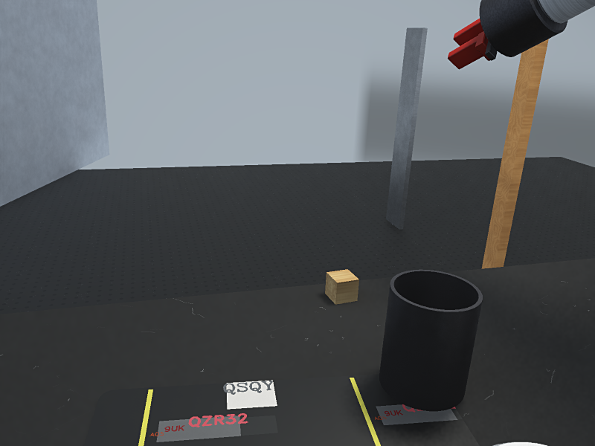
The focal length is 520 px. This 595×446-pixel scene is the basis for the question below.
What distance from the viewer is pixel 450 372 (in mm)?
406

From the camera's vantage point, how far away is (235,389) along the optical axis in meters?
0.43

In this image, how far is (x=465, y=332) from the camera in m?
0.40

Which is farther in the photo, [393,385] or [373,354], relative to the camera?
[373,354]

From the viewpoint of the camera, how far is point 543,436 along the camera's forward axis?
0.40 m

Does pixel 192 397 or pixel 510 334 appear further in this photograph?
pixel 510 334

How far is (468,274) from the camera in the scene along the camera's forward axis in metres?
0.67

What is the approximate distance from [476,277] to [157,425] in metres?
0.44

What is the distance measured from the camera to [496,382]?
1.504 ft

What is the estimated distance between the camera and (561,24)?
512mm

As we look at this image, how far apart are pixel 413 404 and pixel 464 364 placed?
53mm

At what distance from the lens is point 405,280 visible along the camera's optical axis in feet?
1.47

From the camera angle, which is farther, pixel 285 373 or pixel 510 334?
pixel 510 334

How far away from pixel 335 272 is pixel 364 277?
2.21m

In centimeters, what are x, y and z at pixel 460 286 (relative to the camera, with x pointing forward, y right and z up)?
(44.1, 13.9, -5.4)

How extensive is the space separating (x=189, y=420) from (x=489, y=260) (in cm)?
155.3

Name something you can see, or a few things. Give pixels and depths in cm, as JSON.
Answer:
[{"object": "cube", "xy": [341, 286], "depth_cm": 57.2}, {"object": "mug", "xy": [429, 338], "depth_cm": 39.6}]

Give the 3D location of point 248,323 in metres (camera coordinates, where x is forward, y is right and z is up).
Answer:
(0.532, -0.051, -0.104)
